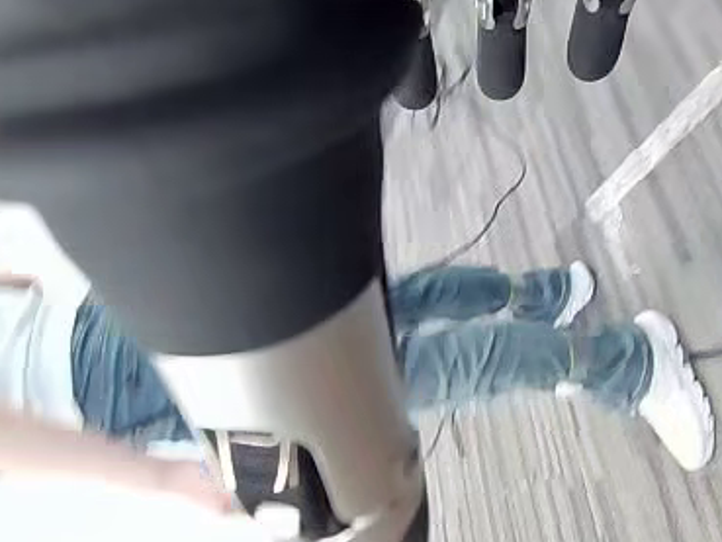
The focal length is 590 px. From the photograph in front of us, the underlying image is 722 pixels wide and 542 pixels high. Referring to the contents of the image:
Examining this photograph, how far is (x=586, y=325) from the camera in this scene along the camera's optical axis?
3.740 feet

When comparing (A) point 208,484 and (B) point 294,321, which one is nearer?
(B) point 294,321

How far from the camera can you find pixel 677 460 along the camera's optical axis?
91.3 centimetres

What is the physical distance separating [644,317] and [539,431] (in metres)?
0.438

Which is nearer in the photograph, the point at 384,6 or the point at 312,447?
the point at 384,6

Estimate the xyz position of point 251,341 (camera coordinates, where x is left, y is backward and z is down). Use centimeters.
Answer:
(2.0, -11.7, 1.3)

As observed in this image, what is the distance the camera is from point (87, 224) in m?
0.073

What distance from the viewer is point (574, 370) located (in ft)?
3.284

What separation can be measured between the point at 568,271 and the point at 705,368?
14.76 inches

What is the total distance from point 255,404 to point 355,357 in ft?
0.081

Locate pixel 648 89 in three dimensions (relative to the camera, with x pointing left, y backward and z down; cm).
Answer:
(-50.1, -97.2, -31.8)

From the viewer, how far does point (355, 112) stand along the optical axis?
64 mm

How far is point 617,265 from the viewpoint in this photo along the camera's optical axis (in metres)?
1.055

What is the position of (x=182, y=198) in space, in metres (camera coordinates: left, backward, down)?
(0.019, -0.068, -0.008)

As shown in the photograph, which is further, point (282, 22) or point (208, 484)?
point (208, 484)

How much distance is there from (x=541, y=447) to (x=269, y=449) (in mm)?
1278

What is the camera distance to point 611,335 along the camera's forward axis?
39.02 inches

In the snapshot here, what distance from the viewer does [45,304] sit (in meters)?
0.987

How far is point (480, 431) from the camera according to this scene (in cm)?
159.0

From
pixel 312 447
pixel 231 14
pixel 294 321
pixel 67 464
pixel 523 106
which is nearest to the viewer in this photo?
pixel 231 14

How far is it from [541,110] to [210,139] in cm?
135.5

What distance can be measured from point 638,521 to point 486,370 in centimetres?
38.5

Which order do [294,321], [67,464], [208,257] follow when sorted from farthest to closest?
[67,464] > [294,321] > [208,257]
